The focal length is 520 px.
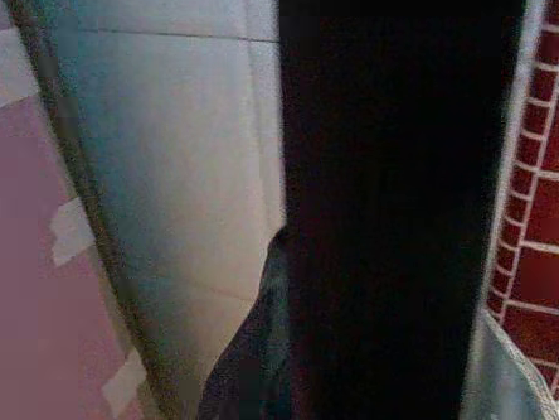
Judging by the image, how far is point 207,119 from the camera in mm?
397

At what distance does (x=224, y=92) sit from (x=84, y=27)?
0.409 feet

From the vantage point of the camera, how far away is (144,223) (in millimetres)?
497

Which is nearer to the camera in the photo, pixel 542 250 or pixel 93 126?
pixel 542 250

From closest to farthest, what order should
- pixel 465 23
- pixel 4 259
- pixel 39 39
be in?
pixel 465 23 → pixel 4 259 → pixel 39 39

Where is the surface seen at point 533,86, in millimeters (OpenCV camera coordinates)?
(137, -67, 271)

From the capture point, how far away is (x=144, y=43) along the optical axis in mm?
390

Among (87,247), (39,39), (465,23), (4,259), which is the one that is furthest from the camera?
(39,39)

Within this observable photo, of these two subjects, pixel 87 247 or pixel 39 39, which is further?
pixel 39 39

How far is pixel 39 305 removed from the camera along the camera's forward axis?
323 mm

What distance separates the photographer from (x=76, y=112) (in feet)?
1.517

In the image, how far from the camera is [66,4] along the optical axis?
40.7 centimetres

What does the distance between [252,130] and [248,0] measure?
0.089m

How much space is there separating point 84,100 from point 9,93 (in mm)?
156

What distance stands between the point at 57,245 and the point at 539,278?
0.310m

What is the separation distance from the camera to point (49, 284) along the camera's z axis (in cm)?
32.9

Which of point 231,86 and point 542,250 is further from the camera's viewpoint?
point 231,86

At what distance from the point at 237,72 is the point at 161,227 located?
7.28 inches

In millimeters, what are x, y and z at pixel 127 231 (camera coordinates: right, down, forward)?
(-148, 22, 516)

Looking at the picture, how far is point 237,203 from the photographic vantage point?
1.400ft

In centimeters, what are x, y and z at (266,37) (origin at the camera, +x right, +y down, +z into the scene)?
(-0.8, -11.1, 34.0)

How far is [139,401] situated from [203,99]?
0.247 m

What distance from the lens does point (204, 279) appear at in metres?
0.497
